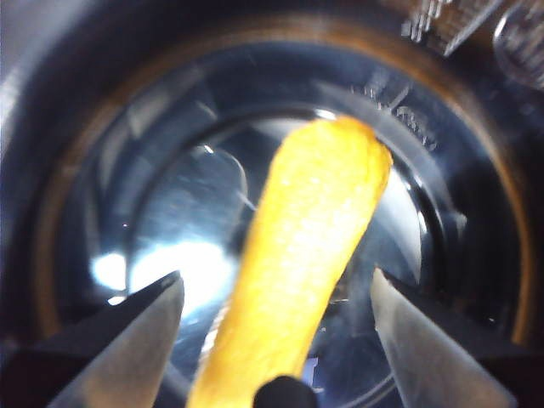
The estimated depth of the spot at x=274, y=108 from the camera is one hundred sixty-eight millimetres.
Judging by eye, the spot at x=44, y=315 is one hundred thirty-six millimetres from the camera.
Relative to the camera, the spot at x=104, y=176 sits at a depth of one hundred fifty-one millimetres.
Of the pair the spot at x=296, y=207 and the spot at x=393, y=130, the one farther out is the spot at x=393, y=130.
Along the camera's viewing axis, the spot at x=353, y=71 is one hundred fifty-five millimetres out.
The depth at the spot at x=26, y=353 is sixty-one millimetres.
